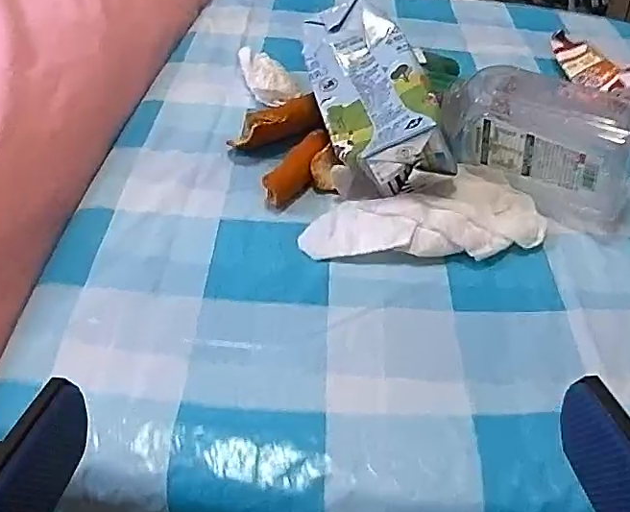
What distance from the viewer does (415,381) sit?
235mm

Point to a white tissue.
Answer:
(421, 224)

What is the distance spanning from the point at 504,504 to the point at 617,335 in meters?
0.107

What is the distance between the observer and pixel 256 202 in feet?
1.028

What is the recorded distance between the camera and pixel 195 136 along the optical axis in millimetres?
354

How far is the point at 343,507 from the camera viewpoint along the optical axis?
197 mm

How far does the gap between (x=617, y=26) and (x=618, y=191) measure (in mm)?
339

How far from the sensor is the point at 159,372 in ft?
0.763

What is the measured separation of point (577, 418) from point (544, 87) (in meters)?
0.244

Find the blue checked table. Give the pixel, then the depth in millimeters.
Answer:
(421, 353), 246 millimeters

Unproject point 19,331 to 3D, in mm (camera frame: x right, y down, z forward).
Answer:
(-133, 36, 242)

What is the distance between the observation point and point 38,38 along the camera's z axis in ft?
1.159

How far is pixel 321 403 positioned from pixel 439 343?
2.36 inches

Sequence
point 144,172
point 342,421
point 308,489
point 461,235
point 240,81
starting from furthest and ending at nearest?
point 240,81 → point 144,172 → point 461,235 → point 342,421 → point 308,489

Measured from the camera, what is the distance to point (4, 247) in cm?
25.4

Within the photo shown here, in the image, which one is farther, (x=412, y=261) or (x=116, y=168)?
(x=116, y=168)

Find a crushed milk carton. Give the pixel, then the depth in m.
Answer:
(372, 94), 0.310 m

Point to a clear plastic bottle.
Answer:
[545, 145]

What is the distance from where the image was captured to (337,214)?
30.0 centimetres

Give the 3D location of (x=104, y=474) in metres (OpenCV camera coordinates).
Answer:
(-0.078, 0.082, 0.200)

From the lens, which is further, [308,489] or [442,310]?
[442,310]
